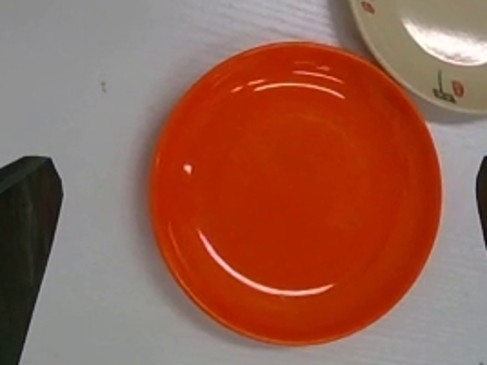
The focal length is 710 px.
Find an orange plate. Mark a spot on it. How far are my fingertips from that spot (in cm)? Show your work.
Where the fingertips would meet: pixel (264, 171), depth ≈ 14.9 cm
Orange plate: pixel (297, 247), depth ≈ 36.1 cm
Ahead = object depth − fingertip depth = 36.1 − 14.9 = 21.2 cm
Right of the fingertips ≈ 0.8 cm
Down from the fingertips ≈ 6.2 cm
Straight-line distance = √(ahead² + right² + down²) = √(21.2² + 0.8² + 6.2²) = 22.1 cm
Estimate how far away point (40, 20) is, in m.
0.352
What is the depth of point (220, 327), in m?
0.352
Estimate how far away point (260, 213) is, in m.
0.359
